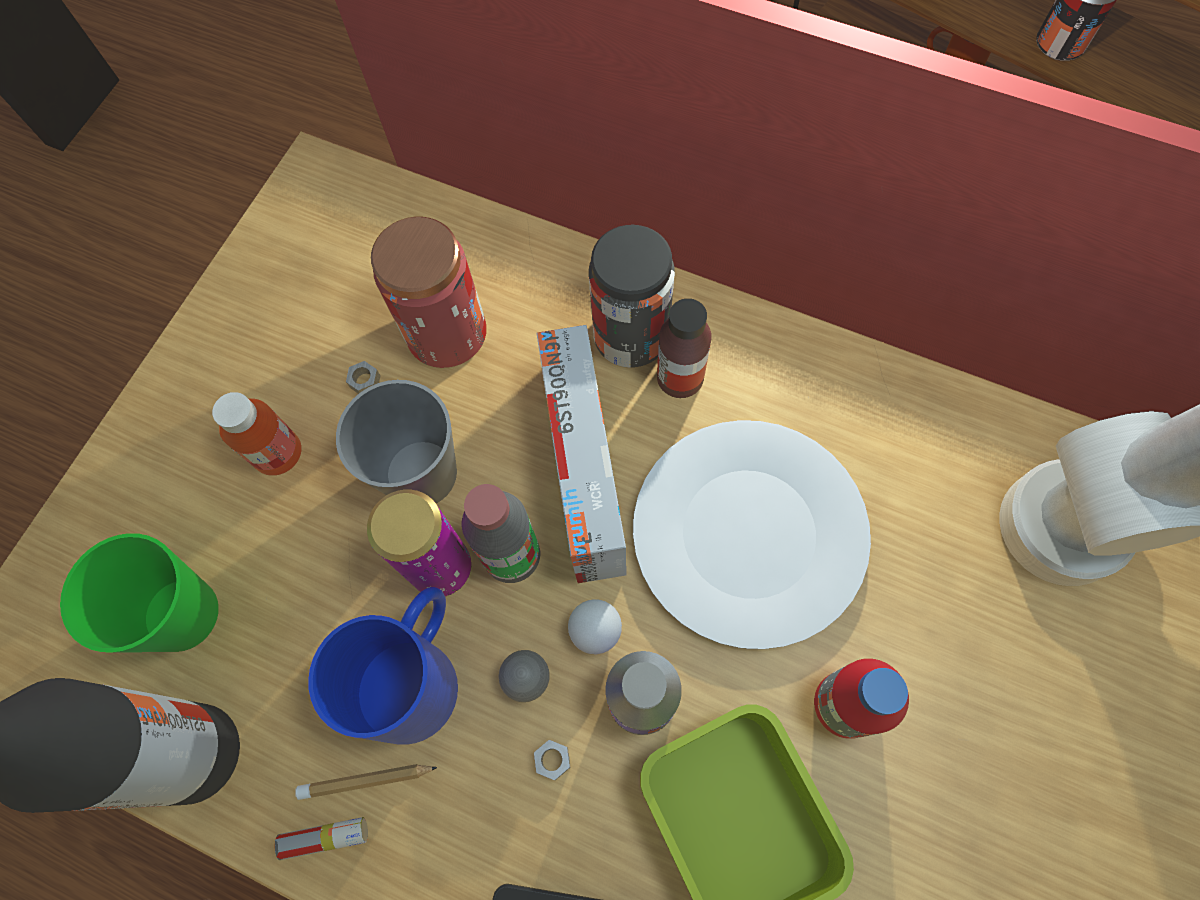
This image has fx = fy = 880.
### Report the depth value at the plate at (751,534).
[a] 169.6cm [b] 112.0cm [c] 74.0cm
[c] 74.0cm

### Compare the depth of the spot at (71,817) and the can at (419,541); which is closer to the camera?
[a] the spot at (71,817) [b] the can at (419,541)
[b] the can at (419,541)

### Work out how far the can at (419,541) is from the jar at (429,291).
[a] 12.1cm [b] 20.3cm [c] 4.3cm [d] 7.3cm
[b] 20.3cm

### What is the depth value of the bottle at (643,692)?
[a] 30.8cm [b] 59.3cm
[b] 59.3cm

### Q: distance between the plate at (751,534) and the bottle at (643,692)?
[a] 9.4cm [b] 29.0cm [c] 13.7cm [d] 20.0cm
[d] 20.0cm

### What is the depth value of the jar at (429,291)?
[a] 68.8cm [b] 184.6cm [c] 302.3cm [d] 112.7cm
[a] 68.8cm

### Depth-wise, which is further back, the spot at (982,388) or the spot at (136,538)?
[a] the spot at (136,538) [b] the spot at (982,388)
[b] the spot at (982,388)

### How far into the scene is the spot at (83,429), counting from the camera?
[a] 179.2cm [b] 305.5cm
[a] 179.2cm

